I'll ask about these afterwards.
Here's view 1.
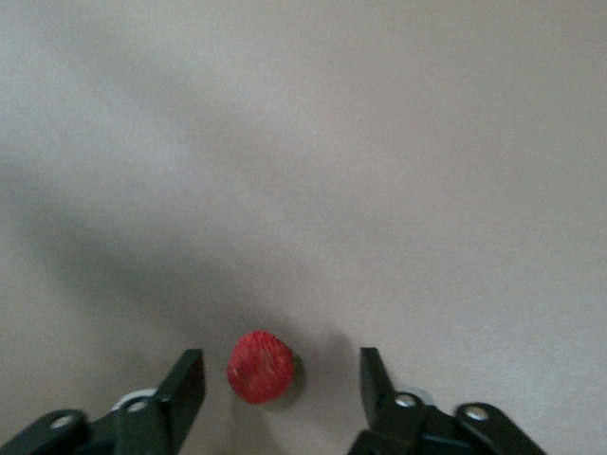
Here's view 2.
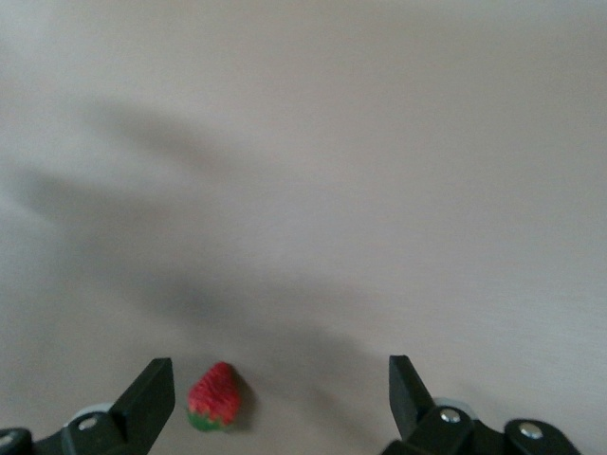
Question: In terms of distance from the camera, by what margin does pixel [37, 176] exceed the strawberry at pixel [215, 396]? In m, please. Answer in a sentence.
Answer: Measured from the camera, pixel [37, 176] sits behind the strawberry at pixel [215, 396] by 0.107 m.

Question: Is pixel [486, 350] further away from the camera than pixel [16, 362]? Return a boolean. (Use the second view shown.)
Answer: false

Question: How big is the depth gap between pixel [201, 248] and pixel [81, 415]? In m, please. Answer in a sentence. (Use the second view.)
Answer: The depth of pixel [201, 248] minus the depth of pixel [81, 415] comes out to 0.159 m.

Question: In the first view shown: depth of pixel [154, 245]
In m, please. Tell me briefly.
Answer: Along the camera's viewing axis, pixel [154, 245] is 0.208 m out.

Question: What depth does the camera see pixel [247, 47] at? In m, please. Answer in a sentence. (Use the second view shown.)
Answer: The estimated depth of pixel [247, 47] from the camera is 0.299 m.

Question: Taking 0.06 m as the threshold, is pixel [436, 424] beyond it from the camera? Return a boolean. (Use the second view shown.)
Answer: true

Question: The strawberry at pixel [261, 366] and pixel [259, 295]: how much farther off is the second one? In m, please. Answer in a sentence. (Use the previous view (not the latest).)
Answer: The range offset of pixel [259, 295] beyond the strawberry at pixel [261, 366] is 0.026 m.

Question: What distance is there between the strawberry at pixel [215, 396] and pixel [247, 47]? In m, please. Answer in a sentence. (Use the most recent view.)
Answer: Taking depth into account, the strawberry at pixel [215, 396] and pixel [247, 47] are 0.263 m apart.

